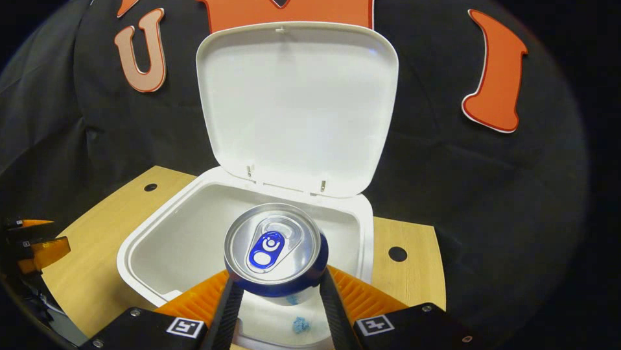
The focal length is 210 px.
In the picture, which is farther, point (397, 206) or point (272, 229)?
point (397, 206)

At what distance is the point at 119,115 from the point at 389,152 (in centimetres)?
79.8

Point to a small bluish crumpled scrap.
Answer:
(303, 326)

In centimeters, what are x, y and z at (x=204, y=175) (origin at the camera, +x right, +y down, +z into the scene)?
(-12.8, 0.0, 22.8)

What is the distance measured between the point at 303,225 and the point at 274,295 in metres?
0.048

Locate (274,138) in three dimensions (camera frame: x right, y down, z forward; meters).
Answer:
(-0.035, -0.041, 0.200)

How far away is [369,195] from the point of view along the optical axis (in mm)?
505

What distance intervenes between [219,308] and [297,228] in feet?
0.218

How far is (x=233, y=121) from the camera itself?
0.640 ft

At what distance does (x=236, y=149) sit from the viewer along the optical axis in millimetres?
217

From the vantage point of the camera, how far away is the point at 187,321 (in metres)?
0.055

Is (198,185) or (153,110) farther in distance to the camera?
(153,110)

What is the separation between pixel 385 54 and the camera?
0.412 ft

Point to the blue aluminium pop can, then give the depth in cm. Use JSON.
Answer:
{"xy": [275, 252], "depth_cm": 10.2}

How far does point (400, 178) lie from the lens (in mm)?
435

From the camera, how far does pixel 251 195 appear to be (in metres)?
0.236

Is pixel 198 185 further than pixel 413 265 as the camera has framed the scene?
No

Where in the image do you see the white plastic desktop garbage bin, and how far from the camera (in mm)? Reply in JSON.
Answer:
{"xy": [171, 247], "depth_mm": 165}

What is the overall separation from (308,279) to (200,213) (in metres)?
0.169

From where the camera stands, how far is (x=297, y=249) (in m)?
0.103
